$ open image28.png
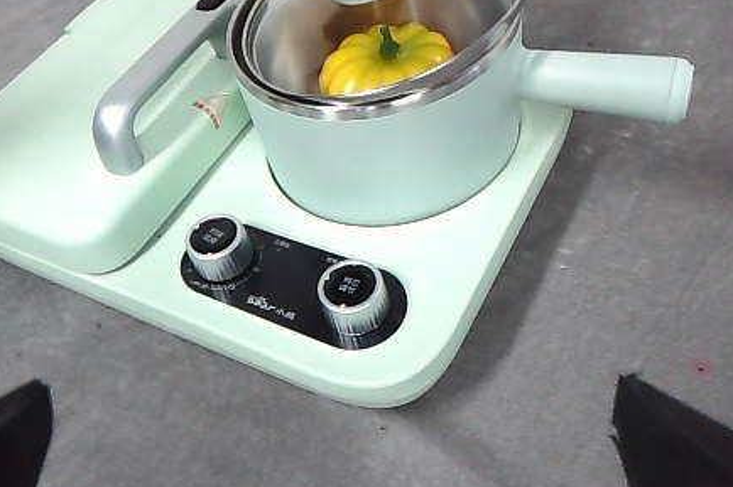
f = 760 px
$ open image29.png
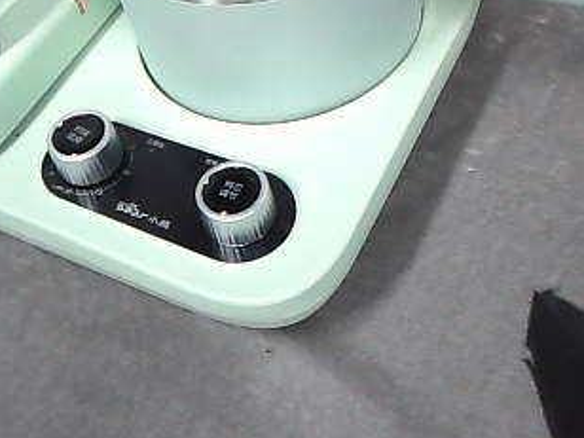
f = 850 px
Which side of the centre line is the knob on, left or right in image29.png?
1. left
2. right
1.

